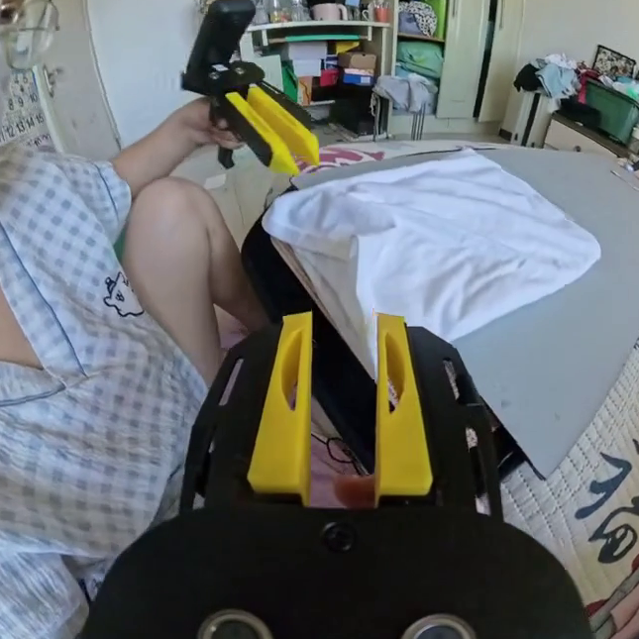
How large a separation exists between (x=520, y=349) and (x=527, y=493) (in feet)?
0.413

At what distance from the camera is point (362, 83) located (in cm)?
161.1

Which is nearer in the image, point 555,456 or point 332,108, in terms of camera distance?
point 555,456

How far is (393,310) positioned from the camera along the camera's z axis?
0.750ft

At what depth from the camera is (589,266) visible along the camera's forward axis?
245 millimetres

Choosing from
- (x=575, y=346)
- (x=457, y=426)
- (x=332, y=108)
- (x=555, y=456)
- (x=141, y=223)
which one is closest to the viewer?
(x=457, y=426)

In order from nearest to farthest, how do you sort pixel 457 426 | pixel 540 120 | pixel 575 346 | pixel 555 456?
pixel 457 426, pixel 555 456, pixel 575 346, pixel 540 120

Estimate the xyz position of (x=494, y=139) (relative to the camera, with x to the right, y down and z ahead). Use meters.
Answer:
(1.615, -1.716, 1.976)

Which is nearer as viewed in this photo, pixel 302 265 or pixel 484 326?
pixel 484 326

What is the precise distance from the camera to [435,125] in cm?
196.8

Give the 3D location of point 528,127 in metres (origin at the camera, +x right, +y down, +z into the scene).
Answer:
(1.487, -1.419, 1.377)

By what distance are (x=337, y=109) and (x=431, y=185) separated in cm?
235.9

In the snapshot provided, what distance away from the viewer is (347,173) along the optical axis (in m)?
0.383

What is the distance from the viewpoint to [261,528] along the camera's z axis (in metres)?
0.046

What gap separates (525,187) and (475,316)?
0.293 meters

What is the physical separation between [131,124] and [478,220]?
2.728 metres

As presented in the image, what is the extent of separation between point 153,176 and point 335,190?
28.5 centimetres

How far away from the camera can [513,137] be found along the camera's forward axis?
154.6cm

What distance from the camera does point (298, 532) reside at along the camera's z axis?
1.77 inches

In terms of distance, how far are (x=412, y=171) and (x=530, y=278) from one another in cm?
22.2

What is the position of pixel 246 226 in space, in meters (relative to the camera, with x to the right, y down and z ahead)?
(-0.364, -0.454, 1.306)

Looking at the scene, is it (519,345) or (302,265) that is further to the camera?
(302,265)

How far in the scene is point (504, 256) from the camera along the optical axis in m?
0.247
